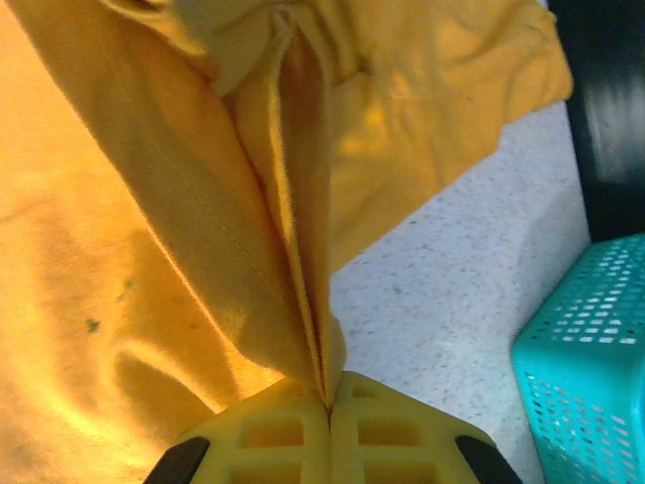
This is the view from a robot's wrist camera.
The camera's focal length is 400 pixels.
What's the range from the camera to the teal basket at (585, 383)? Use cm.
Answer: 27.5
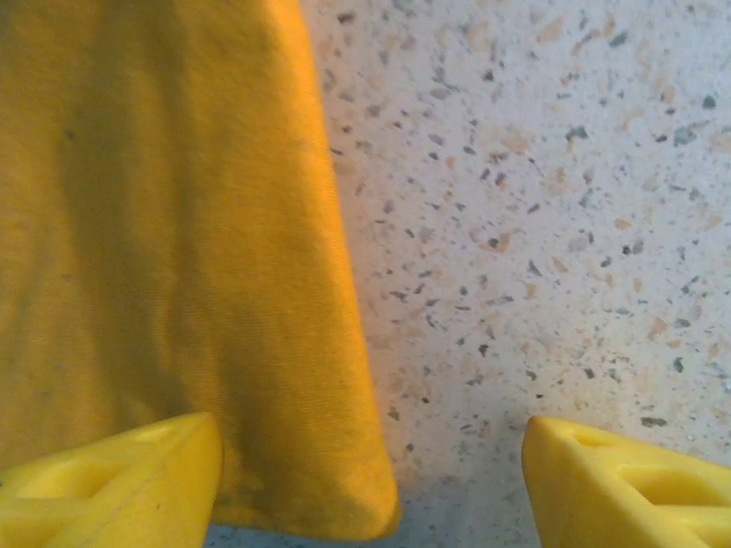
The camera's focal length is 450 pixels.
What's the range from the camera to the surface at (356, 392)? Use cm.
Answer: 9.5
